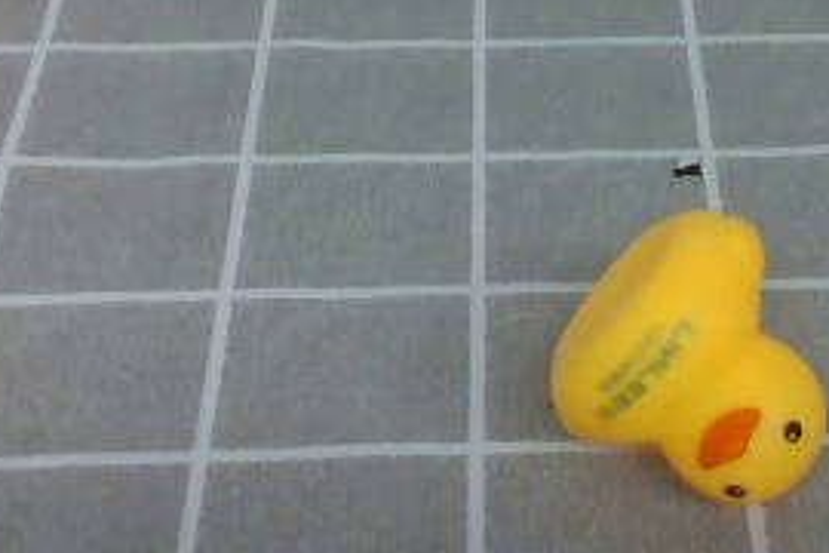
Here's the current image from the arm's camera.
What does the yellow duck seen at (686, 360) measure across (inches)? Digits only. 1.8
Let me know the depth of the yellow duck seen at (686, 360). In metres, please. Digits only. 0.308
